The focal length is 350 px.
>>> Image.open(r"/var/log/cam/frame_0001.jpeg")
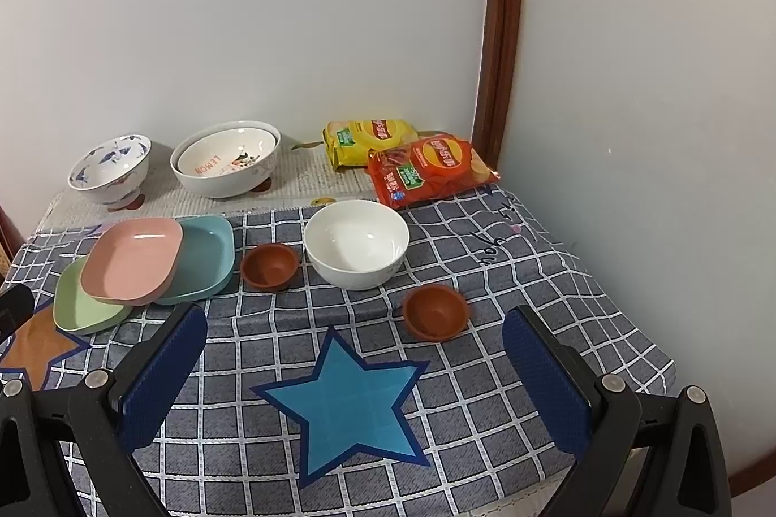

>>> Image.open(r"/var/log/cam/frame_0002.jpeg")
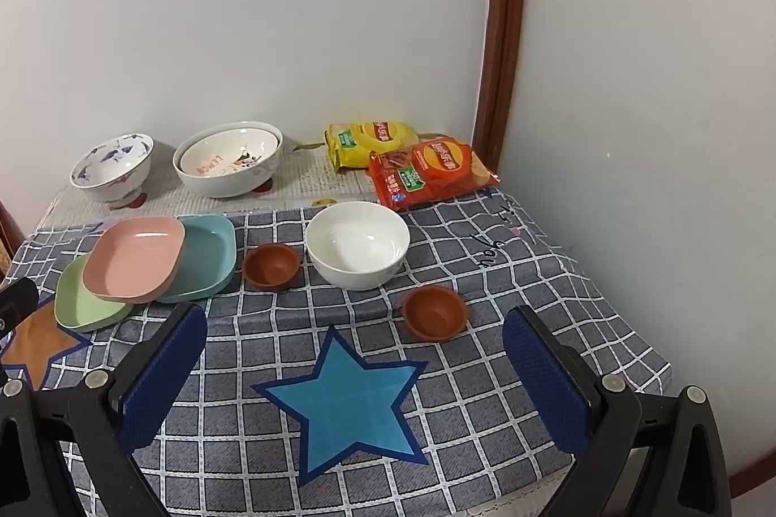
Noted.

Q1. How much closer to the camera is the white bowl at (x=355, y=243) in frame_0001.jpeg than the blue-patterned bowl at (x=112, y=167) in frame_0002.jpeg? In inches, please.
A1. 5.4 inches.

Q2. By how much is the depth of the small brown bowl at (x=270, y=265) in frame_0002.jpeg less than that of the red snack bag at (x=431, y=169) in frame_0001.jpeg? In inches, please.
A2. 3.2 inches.

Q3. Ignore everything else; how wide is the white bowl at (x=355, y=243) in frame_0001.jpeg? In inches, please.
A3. ~4.7 inches.

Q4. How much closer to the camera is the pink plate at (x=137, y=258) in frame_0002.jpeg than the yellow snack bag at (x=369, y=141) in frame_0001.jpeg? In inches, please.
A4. 7.8 inches.

